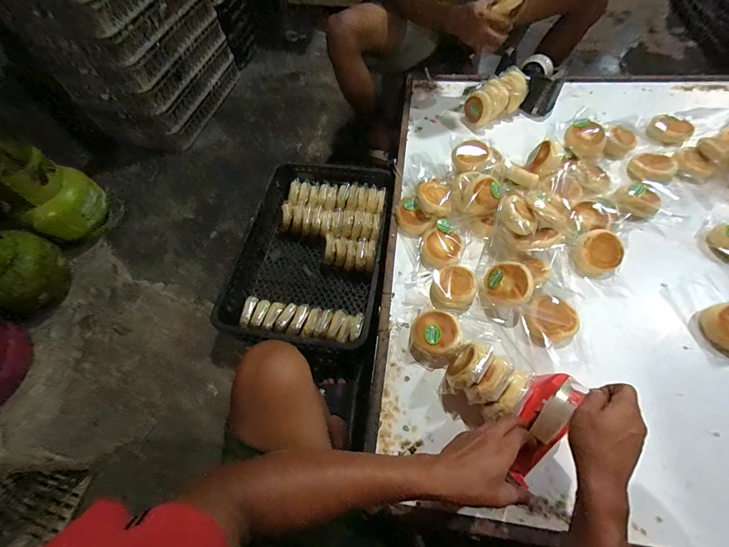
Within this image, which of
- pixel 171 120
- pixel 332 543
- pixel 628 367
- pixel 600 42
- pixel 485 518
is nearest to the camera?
pixel 332 543

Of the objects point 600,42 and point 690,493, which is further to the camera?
point 600,42

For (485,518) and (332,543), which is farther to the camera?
(485,518)

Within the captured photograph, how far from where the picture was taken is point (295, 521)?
0.325 meters

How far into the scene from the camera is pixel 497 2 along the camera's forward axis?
81.3 centimetres

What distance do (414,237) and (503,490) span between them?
1.642 ft

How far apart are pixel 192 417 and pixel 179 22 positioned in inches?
55.06

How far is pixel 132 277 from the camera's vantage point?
3.465 ft

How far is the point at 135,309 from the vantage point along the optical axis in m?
0.948

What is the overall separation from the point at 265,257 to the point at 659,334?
3.314ft

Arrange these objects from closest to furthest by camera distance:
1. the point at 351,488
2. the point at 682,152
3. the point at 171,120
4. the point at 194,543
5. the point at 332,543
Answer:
the point at 194,543
the point at 351,488
the point at 332,543
the point at 682,152
the point at 171,120

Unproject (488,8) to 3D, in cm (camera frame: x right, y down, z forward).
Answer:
(32.7, -69.6, 81.3)

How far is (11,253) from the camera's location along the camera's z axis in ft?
2.943

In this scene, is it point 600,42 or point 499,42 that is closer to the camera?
point 499,42

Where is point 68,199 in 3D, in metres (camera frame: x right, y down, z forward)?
(-0.905, -0.228, 0.947)

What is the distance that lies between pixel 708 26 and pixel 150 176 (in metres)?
2.643

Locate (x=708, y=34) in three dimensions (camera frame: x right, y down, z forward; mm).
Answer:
(1638, -1137, 1471)

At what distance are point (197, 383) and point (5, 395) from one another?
22.65 inches

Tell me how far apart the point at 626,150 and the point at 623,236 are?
0.959 ft

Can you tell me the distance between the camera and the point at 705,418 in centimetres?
54.0

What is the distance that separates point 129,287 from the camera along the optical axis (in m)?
0.993

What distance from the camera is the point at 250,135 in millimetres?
1376

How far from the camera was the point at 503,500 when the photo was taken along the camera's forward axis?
0.366 meters
